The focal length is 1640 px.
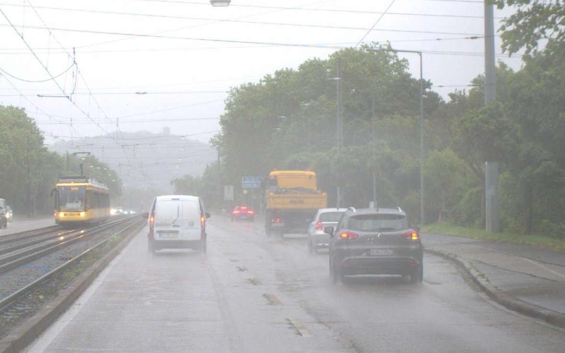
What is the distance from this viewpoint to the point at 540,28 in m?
25.6

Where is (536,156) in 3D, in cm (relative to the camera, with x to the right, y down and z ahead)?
(829, -63, 5401)

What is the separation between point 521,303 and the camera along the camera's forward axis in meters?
26.8

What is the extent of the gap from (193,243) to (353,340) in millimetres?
27635

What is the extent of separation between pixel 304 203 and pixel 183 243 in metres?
23.0

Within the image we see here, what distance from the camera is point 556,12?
25579mm

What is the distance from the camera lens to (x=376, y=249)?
30478mm

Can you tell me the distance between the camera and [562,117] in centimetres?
4464

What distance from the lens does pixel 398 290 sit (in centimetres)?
3056

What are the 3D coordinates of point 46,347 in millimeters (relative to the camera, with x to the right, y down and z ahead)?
(-2611, 1888, 18057)

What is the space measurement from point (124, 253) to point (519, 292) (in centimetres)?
2588

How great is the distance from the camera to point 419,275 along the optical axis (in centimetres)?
3045

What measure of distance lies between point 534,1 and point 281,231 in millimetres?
45913

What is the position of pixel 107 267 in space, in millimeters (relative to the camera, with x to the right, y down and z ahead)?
(-4886, 2525, 45585)

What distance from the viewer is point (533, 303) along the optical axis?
86.7 ft

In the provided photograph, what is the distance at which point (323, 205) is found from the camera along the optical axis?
70.4 metres
